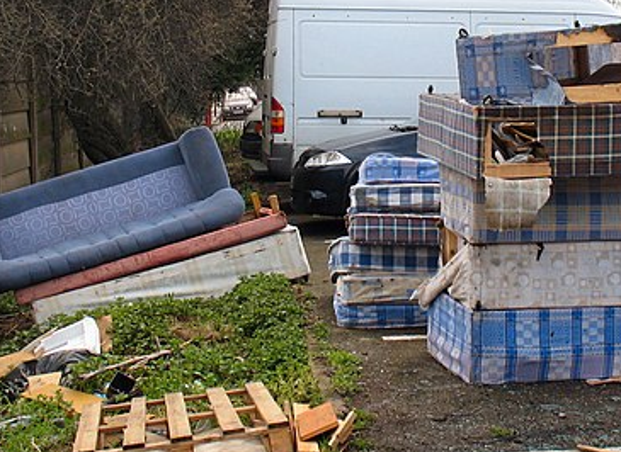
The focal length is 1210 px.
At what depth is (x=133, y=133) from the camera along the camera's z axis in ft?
45.8

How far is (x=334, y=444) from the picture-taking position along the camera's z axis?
540cm

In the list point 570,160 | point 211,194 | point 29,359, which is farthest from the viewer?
point 211,194

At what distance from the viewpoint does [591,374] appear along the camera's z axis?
21.1 ft

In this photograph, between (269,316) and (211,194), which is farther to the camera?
(211,194)

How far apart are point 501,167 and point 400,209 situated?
2338mm

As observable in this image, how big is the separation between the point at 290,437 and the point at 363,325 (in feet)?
10.7

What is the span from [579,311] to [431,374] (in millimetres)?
972

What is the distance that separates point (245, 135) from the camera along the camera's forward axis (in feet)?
51.3

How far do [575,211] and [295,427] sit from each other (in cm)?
194

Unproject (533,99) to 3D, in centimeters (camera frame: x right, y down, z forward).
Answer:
(121, -69, 647)

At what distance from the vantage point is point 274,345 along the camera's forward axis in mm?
7439

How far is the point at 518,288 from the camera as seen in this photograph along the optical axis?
248 inches

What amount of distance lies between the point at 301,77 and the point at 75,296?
5140 mm

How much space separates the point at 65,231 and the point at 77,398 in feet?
11.9

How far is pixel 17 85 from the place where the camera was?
10.9 m

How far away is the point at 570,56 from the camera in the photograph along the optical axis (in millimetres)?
6560

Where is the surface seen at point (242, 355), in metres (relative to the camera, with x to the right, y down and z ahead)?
(-0.40, 0.77, 7.34)

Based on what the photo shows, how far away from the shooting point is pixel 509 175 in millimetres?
6047

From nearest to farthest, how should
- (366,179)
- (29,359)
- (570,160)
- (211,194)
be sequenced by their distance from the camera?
(570,160)
(29,359)
(366,179)
(211,194)

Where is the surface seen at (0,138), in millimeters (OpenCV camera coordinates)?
(-2631, -757, 10577)

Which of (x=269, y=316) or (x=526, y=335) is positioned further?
(x=269, y=316)

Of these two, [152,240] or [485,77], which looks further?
[152,240]
